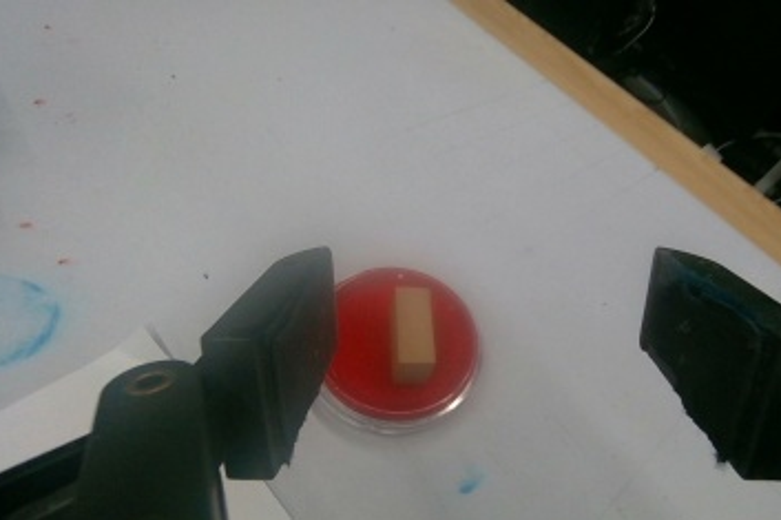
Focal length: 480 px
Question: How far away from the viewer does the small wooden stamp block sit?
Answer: about 19.6 centimeters

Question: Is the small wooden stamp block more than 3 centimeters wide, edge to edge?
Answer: no

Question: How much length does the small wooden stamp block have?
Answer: about 3.9 centimeters

